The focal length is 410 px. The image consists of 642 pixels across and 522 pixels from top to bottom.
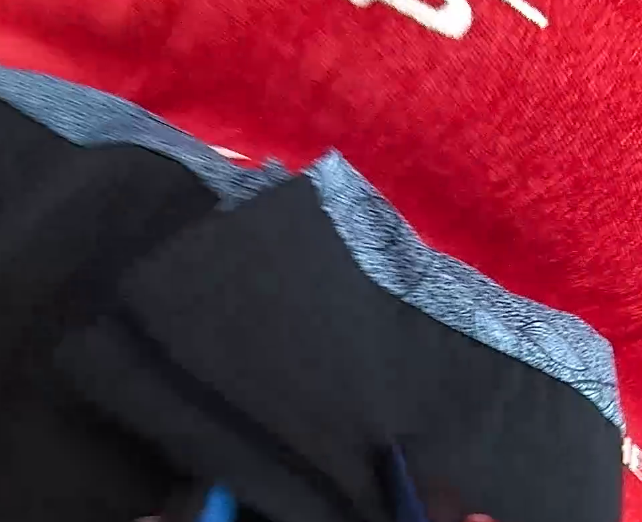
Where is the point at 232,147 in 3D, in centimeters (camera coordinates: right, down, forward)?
(-5.7, -7.6, 26.1)

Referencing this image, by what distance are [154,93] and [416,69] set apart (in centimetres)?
18.1

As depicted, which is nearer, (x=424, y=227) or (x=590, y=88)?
(x=590, y=88)

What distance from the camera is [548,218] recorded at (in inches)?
8.28

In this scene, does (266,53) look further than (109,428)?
Yes

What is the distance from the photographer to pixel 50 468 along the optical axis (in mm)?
91

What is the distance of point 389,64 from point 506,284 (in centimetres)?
15.6

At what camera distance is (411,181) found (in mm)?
237

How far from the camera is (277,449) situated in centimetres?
9.1

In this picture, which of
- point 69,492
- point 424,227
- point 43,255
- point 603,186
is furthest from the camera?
point 424,227

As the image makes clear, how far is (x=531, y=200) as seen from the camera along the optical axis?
0.209 meters

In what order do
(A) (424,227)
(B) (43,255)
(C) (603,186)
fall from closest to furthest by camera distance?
(B) (43,255), (C) (603,186), (A) (424,227)

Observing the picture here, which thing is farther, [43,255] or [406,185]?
[406,185]

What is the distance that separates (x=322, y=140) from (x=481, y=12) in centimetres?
12.2

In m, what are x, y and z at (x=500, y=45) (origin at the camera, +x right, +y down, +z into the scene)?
(0.087, -0.111, 0.171)

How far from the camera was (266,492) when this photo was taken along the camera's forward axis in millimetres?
86

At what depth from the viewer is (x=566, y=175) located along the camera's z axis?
0.627 feet

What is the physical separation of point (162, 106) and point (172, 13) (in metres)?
0.075

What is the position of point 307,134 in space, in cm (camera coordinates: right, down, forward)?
(-0.8, -7.9, 24.5)

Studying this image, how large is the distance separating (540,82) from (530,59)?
0.013 meters

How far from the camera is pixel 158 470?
0.313ft

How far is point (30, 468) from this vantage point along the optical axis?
0.090 metres

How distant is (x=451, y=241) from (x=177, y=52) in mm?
214
